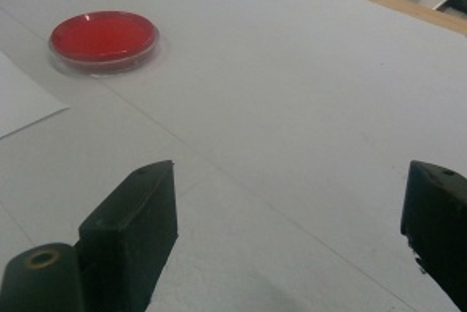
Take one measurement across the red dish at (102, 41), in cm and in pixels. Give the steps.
Physical size ≈ 7.4 cm
Endpoints: (51, 41), (155, 41)
Size in pixels = 155 − 51 = 104 px
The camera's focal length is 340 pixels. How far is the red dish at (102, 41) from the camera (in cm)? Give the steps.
Distance = focal length × physical size / size in pixels = 340 × 7.4 / 104 = 24.2 cm
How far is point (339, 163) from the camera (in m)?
0.201
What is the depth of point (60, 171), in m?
0.181
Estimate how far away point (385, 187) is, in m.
0.191
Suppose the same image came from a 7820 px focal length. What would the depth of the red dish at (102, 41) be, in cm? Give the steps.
Distance = focal length × physical size / size in pixels = 7820 × 7.4 / 104 = 556.4 cm
